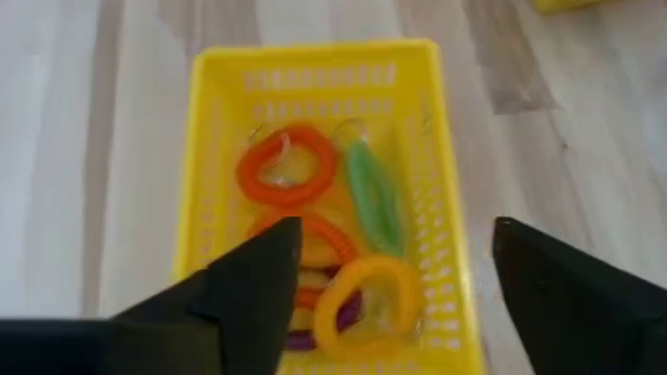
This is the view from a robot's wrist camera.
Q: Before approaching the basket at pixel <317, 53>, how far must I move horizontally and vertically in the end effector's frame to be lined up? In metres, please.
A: left: 0.030 metres, then up: 0.032 metres
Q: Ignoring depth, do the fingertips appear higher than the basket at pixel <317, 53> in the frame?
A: no
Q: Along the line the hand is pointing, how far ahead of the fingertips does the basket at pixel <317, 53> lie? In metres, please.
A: 0.107 metres
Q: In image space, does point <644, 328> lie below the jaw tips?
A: yes
